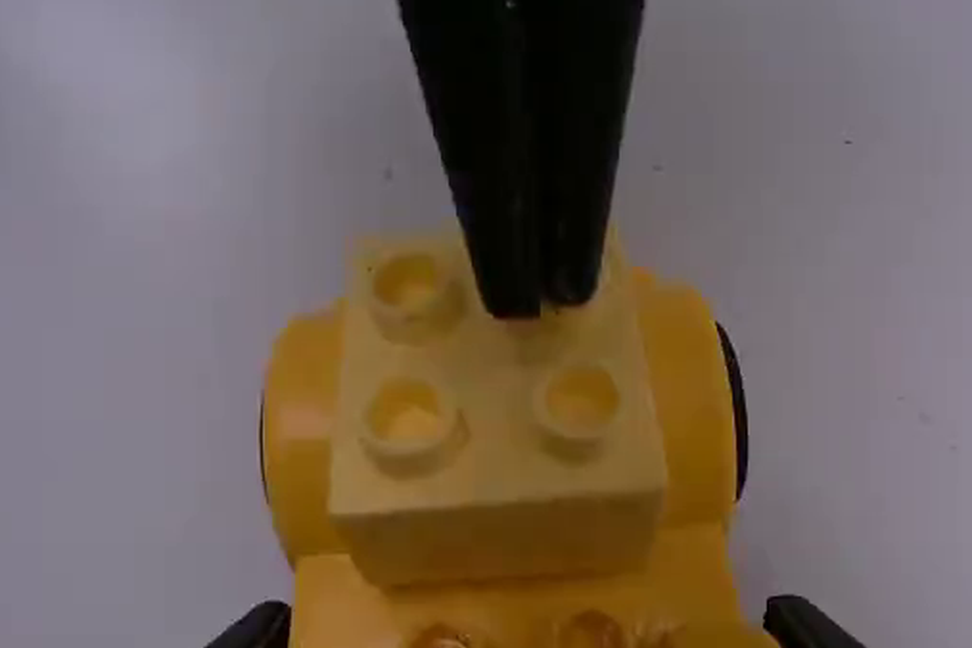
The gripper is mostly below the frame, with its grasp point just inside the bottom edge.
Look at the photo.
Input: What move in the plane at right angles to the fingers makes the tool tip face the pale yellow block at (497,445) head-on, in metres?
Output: left by 0.004 meters, up by 0.034 meters
